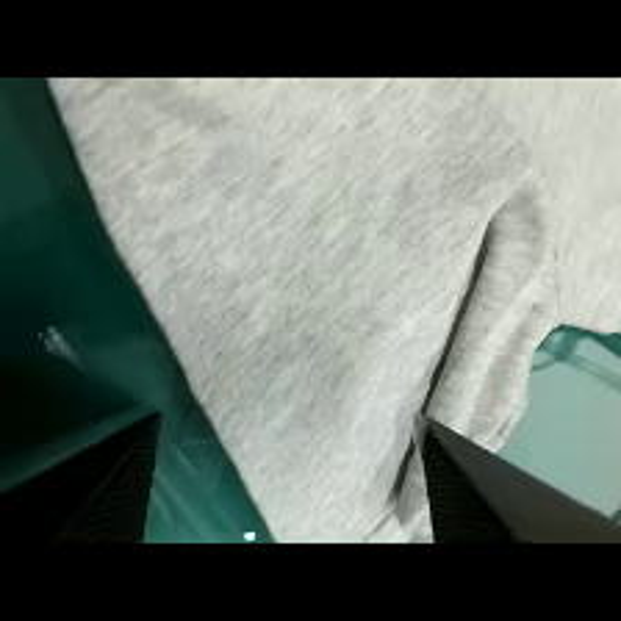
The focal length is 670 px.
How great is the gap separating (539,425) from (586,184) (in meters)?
0.107

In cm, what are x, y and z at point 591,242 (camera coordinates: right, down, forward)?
(11.4, -3.0, 25.0)

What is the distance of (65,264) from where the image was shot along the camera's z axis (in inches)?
5.52

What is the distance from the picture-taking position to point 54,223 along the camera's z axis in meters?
0.135

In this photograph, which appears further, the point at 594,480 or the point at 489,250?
the point at 594,480

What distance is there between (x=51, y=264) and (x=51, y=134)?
27 millimetres

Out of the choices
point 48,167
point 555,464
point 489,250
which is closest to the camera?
point 48,167

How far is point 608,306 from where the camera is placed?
27.9 centimetres

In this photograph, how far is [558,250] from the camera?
0.785 feet

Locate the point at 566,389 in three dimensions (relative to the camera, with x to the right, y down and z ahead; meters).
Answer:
(0.120, 0.030, 0.288)

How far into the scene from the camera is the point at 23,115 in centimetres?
12.4

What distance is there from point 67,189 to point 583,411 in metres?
0.259

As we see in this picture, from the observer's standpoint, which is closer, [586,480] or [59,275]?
[59,275]

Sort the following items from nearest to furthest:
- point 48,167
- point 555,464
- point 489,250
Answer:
point 48,167 < point 489,250 < point 555,464

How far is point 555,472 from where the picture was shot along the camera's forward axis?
317 millimetres

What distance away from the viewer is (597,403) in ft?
1.022

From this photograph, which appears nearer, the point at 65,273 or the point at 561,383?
the point at 65,273

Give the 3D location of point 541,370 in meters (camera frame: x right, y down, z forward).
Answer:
(0.102, 0.020, 0.269)

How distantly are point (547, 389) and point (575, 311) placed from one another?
0.035 m

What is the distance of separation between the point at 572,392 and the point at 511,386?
70mm

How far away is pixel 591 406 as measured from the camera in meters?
0.310

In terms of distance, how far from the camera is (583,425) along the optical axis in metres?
0.312

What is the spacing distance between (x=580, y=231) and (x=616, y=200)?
0.021 meters
